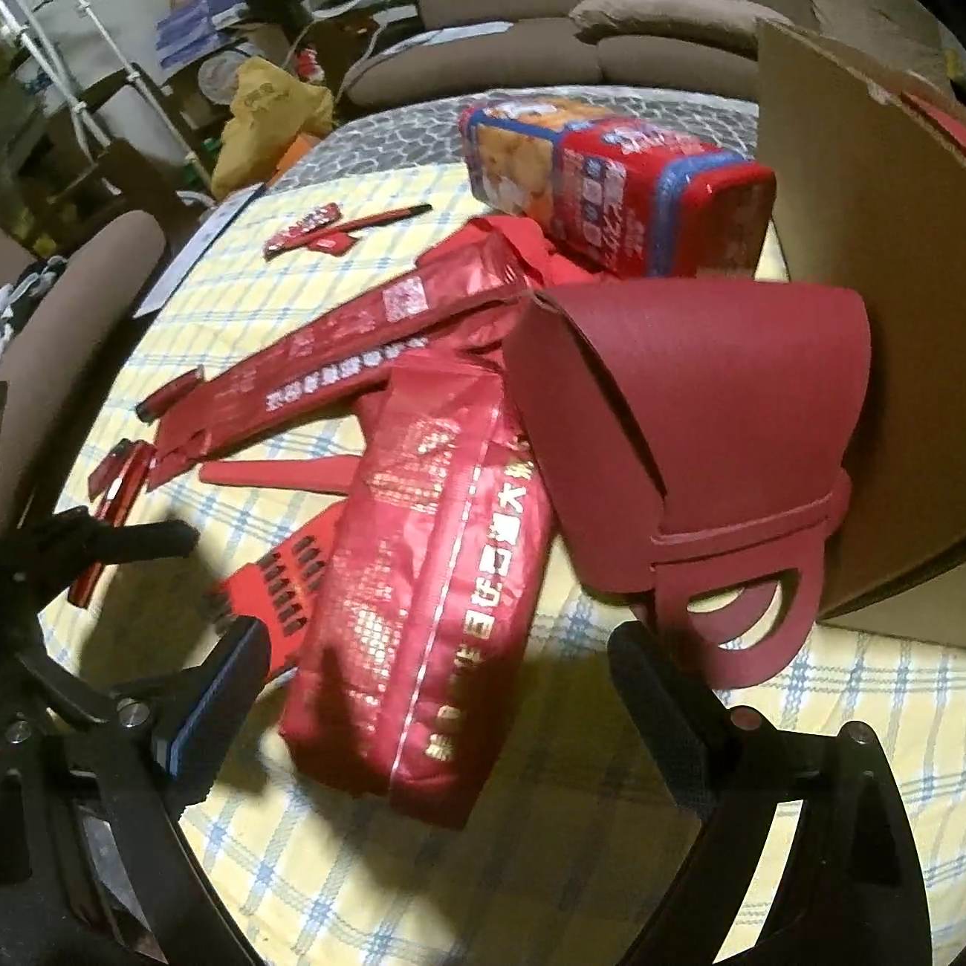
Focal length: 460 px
the fat red foil pack at [443, 565] vs the dark red felt bag at [687, 417], which is further away
=> the fat red foil pack
Looking at the fat red foil pack at [443, 565], how wide is it (inches)?
=> 2.9 inches
Give an estimate of the distance between the fat red foil pack at [443, 565] and the dark red felt bag at [687, 417]. Give it in inches.
=> 3.5 inches
